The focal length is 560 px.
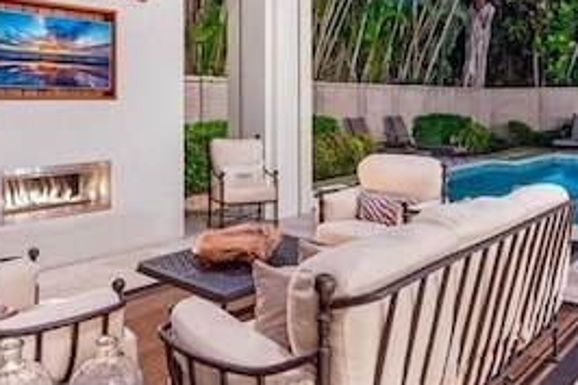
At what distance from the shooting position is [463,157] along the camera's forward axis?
1243cm

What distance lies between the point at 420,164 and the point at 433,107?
34.3ft

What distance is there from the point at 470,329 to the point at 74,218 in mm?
3619

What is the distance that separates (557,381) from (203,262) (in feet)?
6.21

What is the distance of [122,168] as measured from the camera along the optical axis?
5.07 meters

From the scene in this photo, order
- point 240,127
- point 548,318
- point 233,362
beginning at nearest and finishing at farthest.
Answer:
point 233,362 → point 548,318 → point 240,127

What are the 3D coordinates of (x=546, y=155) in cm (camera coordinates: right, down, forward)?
(570, -94, 1309)

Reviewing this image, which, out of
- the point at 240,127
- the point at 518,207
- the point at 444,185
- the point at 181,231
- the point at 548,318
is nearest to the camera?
the point at 518,207

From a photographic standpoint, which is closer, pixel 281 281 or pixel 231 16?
pixel 281 281

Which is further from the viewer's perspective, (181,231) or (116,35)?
(181,231)

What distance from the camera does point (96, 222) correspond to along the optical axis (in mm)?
4935

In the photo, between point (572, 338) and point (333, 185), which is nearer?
point (572, 338)

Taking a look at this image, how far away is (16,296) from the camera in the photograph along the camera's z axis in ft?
8.74

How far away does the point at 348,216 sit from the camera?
4.49 meters

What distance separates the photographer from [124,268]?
15.5ft

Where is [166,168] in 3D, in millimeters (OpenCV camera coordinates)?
(-1223, -262, 5449)

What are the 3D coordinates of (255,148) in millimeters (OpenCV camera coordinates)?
(-391, -507, 6090)

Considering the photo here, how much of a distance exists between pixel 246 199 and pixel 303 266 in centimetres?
419

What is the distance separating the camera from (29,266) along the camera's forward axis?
8.84 ft

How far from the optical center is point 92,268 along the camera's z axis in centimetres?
468

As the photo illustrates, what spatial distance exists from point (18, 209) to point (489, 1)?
1390 cm

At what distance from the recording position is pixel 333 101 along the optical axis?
37.9ft

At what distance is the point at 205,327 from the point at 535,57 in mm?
15191
